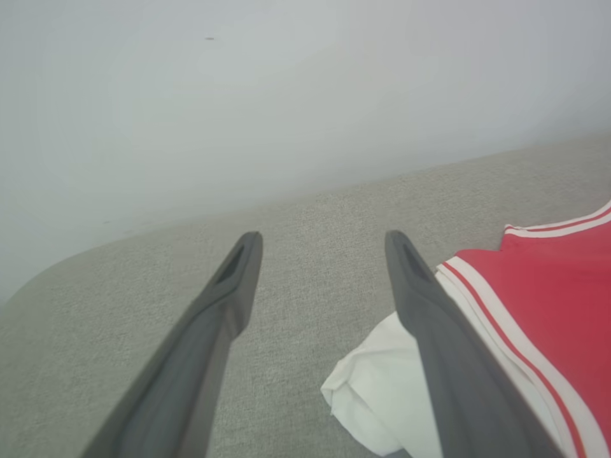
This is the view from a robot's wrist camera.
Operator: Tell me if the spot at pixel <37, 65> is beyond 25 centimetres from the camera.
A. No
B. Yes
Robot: B
